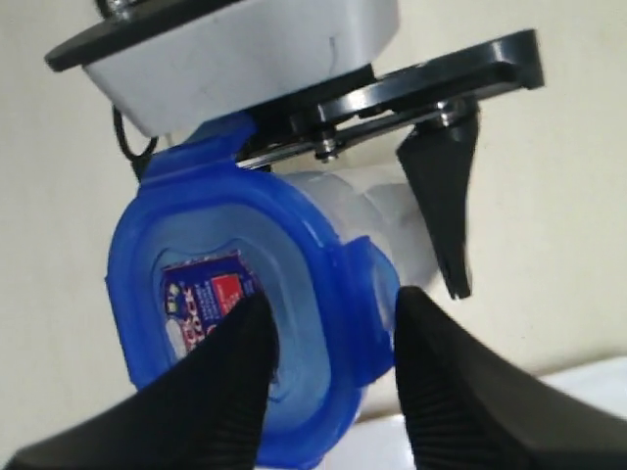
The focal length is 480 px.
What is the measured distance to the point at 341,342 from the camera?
111mm

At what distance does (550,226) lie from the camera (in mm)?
282

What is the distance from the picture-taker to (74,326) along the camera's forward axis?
0.306 metres

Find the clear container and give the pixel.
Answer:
(381,211)

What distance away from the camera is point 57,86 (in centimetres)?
30.0

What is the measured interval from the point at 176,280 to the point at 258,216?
0.106ft

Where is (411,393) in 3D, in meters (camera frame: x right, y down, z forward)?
(0.021, 0.037, 0.102)

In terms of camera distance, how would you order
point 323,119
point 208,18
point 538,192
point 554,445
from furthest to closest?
point 538,192 → point 323,119 → point 208,18 → point 554,445

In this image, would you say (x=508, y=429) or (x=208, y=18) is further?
(x=208, y=18)

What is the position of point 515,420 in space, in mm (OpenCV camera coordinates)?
(26, 26, 61)

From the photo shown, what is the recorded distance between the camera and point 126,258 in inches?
5.28

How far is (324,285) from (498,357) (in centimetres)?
4.0

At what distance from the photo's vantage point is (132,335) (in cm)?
13.8

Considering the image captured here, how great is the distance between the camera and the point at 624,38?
0.903 feet

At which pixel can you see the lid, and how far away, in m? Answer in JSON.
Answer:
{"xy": [324, 284], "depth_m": 0.109}

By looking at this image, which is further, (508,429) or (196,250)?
(196,250)

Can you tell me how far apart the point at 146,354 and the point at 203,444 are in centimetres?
8.5

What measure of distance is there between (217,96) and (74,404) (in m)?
0.286

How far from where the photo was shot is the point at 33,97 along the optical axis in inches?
11.89
